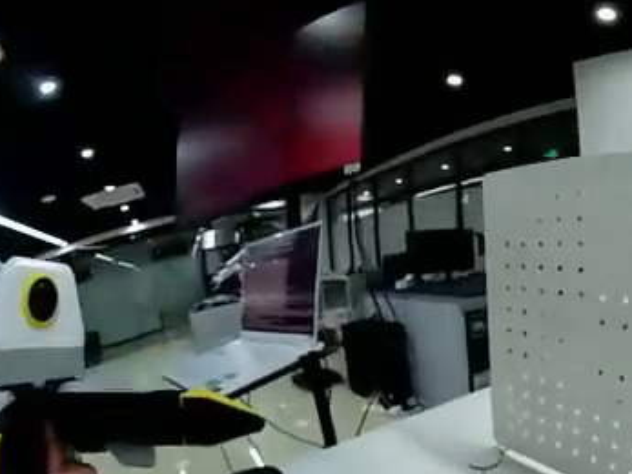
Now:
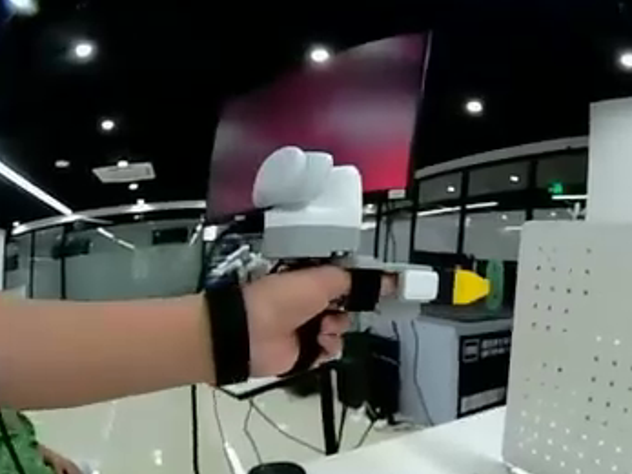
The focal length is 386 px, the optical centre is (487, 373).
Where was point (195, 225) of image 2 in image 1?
[194, 235]
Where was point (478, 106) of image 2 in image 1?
[458, 79]
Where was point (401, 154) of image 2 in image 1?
[353, 132]
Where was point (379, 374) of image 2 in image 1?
[390, 360]
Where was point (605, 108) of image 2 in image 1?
[589, 66]
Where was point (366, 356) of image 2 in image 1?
[374, 343]
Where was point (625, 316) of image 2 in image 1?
[608, 267]
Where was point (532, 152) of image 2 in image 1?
[521, 119]
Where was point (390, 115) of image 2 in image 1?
[340, 96]
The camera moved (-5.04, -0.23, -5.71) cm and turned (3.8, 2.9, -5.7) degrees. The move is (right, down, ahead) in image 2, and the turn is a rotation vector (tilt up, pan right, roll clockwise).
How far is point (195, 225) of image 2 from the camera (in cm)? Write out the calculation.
In image 1: (194, 235)
Lens distortion: too large to triangulate
Depth ≈ 413.9 cm
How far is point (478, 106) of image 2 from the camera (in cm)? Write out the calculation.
In image 1: (458, 79)
Lens distortion: too large to triangulate
Depth ≈ 295.1 cm
